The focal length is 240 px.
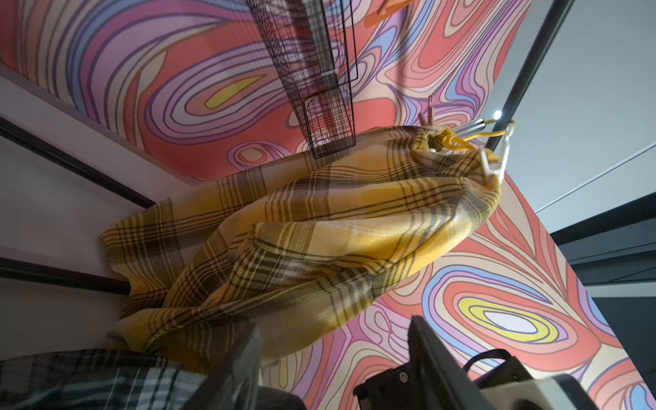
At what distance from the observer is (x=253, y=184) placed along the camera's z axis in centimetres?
50.2

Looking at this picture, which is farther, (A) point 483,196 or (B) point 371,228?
(A) point 483,196

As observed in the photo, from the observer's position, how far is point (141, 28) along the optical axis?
364 millimetres

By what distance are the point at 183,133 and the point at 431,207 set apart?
56.0 centimetres

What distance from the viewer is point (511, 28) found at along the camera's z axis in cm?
58.6

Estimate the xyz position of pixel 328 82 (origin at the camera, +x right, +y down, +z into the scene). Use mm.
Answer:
(2, -242, 498)

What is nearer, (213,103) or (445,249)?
(445,249)

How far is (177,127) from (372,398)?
1.945ft

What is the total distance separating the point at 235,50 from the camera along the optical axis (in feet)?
1.430

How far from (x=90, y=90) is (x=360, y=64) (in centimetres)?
52.8

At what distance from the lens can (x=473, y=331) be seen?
0.673m

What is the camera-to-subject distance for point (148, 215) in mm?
447

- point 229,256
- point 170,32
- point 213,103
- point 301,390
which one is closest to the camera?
point 229,256

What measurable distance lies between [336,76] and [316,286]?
1.326ft

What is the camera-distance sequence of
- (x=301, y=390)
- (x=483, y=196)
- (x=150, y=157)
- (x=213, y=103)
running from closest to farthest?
(x=483, y=196)
(x=213, y=103)
(x=150, y=157)
(x=301, y=390)

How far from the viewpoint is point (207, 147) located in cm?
60.5

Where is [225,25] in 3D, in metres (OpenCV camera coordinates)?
(-0.175, -0.287, 0.398)

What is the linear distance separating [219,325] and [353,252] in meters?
0.178

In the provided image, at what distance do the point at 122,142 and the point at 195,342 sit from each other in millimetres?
448

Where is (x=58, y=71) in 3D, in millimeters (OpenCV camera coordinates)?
(-436, -201, 374)

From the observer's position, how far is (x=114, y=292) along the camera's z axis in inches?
14.03

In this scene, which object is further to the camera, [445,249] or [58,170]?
[58,170]

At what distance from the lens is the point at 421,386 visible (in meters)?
0.098
